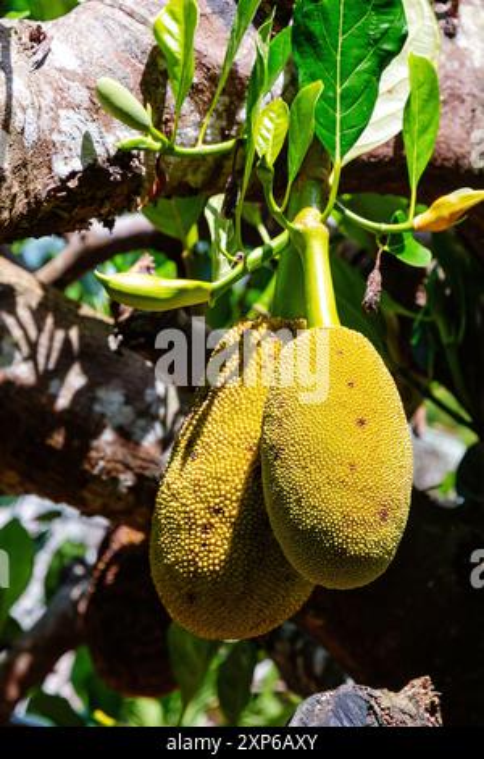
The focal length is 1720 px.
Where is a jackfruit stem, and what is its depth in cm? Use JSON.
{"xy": [315, 268], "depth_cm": 156.8}
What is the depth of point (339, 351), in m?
1.480
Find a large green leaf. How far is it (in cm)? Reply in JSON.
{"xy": [420, 117], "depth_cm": 160.0}
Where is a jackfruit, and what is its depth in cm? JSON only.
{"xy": [225, 506], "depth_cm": 152.0}
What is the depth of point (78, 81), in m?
1.559
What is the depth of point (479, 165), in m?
1.927
